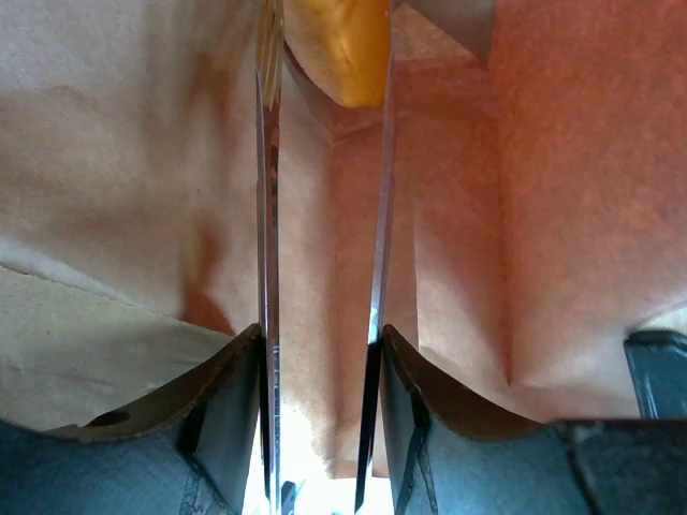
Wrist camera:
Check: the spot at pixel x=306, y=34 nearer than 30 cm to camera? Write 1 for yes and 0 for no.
1
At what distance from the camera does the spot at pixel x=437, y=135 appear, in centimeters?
23.9
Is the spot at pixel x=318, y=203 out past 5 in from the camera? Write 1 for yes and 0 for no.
1
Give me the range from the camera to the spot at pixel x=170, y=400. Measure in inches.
3.2
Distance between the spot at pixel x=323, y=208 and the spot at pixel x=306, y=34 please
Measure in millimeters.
88
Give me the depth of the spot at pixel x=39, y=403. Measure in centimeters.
9.5
